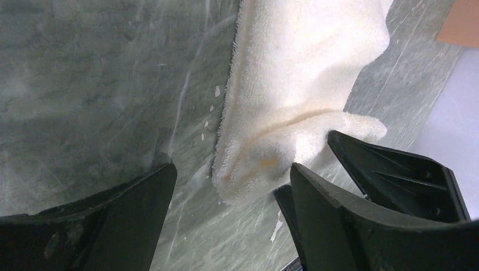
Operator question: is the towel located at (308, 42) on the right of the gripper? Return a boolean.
True
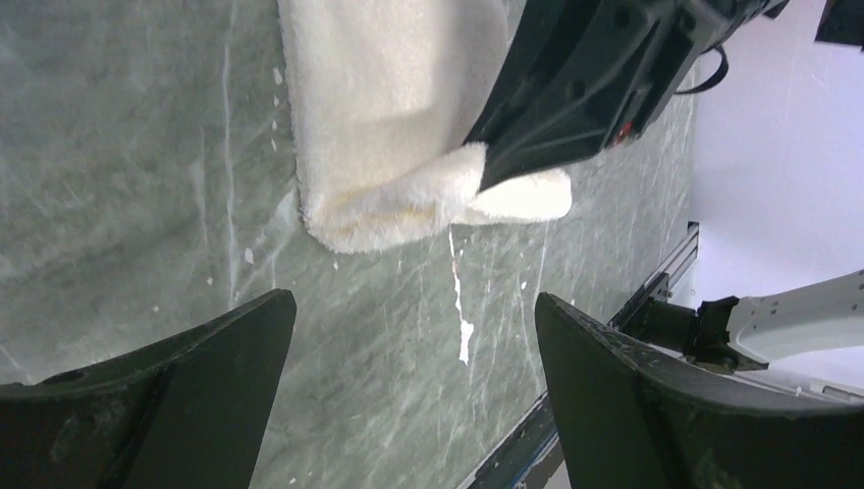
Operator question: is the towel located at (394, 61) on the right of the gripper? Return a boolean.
False
